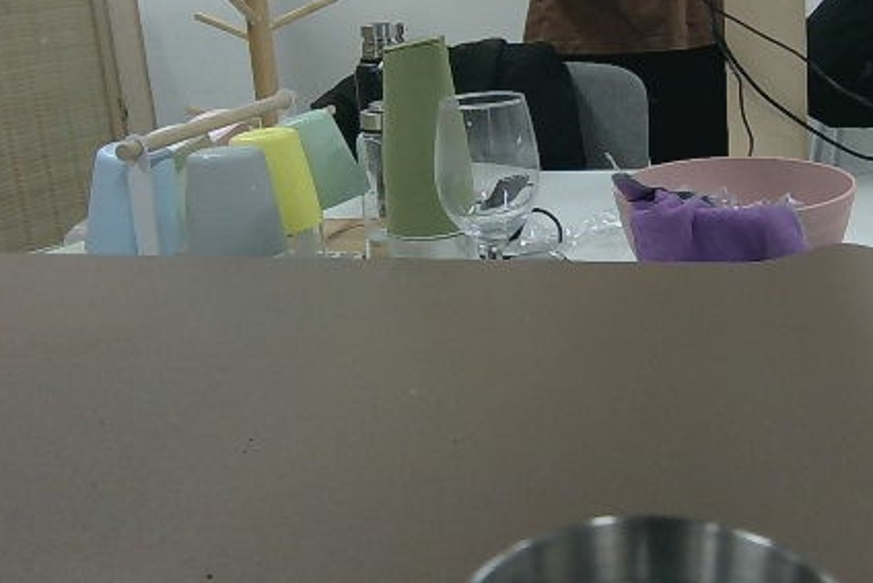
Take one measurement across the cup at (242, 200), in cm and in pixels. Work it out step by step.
Actual size ≈ 6.5 cm
Edge pixels: (186, 200), (276, 200)
Apparent size = 276 − 186 = 90 px
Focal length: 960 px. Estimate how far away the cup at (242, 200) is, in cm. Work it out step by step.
Depth = focal length × actual size / apparent size = 960 × 6.5 / 90 = 69.3 cm
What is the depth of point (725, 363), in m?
0.439
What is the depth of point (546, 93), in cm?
139.9
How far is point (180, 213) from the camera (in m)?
0.775
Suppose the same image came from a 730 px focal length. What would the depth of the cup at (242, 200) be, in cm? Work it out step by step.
Depth = focal length × actual size / apparent size = 730 × 6.5 / 90 = 52.7 cm
